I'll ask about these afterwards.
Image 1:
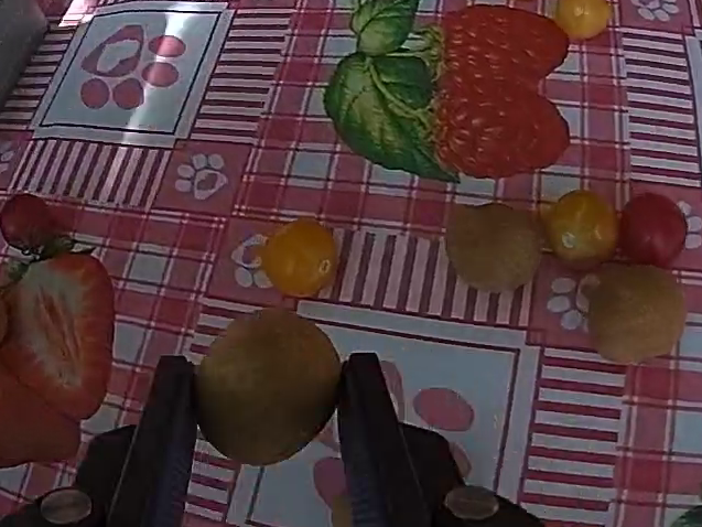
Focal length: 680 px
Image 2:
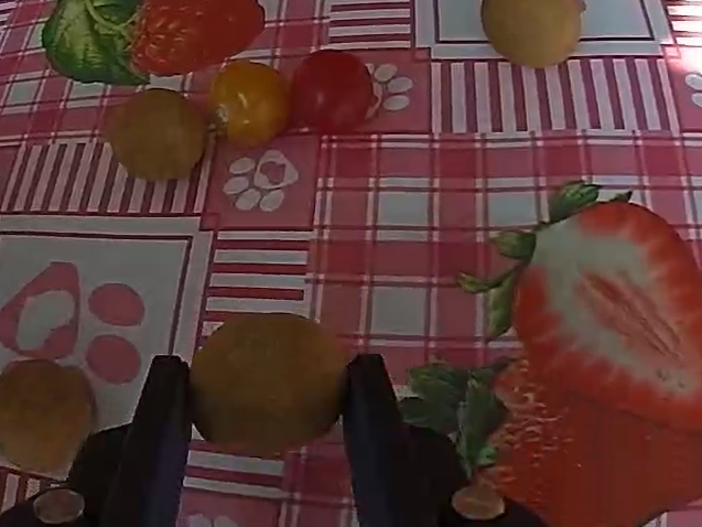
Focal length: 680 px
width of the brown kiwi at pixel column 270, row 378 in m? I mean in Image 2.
I'd say 0.025 m.

